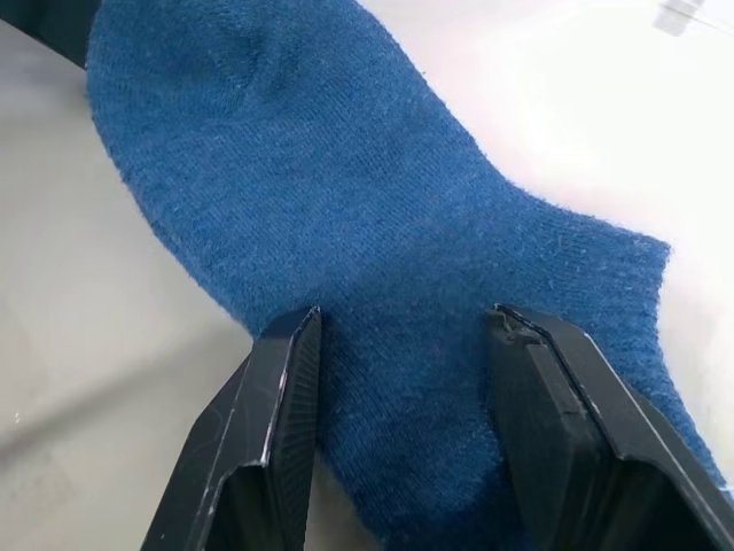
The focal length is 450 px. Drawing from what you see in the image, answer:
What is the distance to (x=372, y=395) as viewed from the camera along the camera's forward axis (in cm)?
9.0

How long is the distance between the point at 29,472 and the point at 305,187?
84mm

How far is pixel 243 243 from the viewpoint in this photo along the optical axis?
0.10 meters

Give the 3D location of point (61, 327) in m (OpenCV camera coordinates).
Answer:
(-0.072, 0.013, 0.106)

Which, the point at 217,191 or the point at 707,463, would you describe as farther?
the point at 217,191

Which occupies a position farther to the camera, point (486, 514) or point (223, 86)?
point (223, 86)

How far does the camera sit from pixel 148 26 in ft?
0.39

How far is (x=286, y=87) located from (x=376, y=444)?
0.301 ft

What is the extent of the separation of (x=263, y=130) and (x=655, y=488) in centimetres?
11.0

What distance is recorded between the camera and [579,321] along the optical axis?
3.79 inches

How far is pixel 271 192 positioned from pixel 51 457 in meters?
0.07

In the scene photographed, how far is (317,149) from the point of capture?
0.379ft

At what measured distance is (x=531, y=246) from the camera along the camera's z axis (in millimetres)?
104

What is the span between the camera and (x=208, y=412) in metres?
0.07

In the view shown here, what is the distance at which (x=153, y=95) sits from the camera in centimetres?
11.8

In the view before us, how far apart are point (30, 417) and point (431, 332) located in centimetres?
8.7

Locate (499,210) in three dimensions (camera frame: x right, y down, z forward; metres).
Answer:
(0.033, -0.016, 0.109)

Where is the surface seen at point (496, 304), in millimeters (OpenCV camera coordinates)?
(29, 6, 96)

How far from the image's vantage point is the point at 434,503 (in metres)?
0.08

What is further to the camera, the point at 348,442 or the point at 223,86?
the point at 223,86

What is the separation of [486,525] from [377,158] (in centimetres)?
8.4
